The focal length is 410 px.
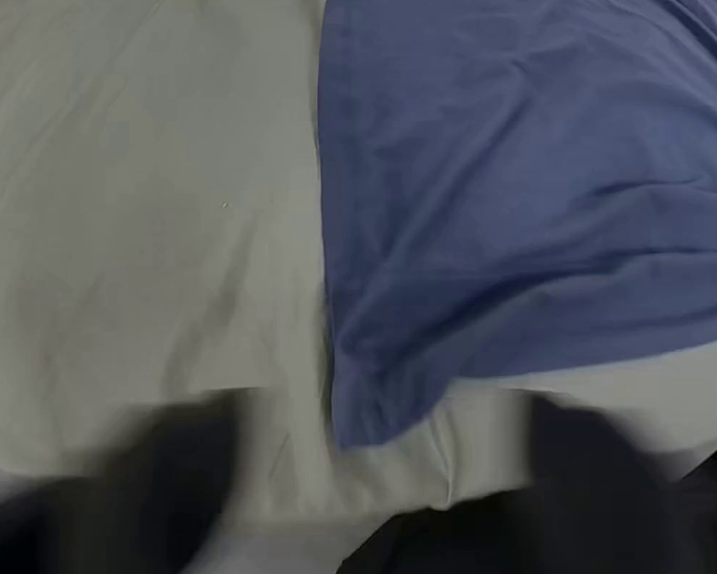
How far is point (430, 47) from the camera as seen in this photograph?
0.789 ft

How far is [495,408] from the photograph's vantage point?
0.18 metres

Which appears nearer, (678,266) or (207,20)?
(678,266)

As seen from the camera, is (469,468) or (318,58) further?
(318,58)

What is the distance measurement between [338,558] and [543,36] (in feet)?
1.17

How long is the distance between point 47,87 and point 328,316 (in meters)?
0.28

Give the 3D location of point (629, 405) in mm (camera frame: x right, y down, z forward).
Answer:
(140, 69, 182)

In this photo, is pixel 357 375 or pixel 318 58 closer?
pixel 357 375

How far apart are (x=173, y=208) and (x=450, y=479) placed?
196 millimetres

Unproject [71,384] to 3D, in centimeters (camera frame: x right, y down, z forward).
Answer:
(-14.7, 5.6, 17.7)

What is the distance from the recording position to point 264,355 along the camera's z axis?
0.19 meters

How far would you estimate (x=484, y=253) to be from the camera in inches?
7.87

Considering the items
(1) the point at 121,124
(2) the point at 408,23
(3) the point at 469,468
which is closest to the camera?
(3) the point at 469,468

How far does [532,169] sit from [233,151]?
0.17 m

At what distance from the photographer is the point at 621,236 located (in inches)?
7.99

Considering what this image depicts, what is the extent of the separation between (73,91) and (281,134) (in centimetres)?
17.7

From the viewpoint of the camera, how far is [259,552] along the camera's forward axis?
163mm

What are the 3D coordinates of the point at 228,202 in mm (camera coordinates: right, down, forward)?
(-70, -43, 210)

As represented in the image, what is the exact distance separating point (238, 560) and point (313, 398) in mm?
88

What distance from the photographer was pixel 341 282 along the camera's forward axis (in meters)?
0.20

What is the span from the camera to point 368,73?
234 mm

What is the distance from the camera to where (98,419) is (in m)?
0.17

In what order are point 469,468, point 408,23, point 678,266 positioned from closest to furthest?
1. point 469,468
2. point 678,266
3. point 408,23
